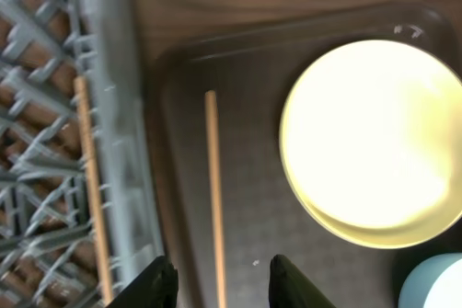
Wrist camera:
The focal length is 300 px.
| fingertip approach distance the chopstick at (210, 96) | 20.5 cm |
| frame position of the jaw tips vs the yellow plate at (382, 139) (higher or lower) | Lower |
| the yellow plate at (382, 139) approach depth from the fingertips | 19.1 cm |
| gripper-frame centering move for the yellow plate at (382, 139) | 15.5 cm to the right and 2.8 cm down |
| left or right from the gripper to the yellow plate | Right |
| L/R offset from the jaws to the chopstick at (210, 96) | 0.6 cm to the left |
